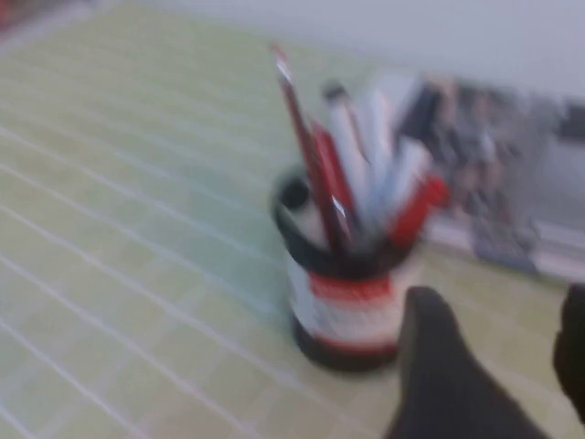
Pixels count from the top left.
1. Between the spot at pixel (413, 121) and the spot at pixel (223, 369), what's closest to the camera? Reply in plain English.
Closer: the spot at pixel (223, 369)
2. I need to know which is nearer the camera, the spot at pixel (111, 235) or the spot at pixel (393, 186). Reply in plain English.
The spot at pixel (393, 186) is closest.
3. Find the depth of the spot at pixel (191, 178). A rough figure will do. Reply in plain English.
Somewhere near 518 mm.
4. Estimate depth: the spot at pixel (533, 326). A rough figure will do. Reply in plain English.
It's roughly 114 mm from the lens.
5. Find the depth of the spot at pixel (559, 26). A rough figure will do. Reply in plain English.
Looks like 536 mm.
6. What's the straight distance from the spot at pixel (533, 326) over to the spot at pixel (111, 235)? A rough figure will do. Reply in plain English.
Straight line: 404 mm.
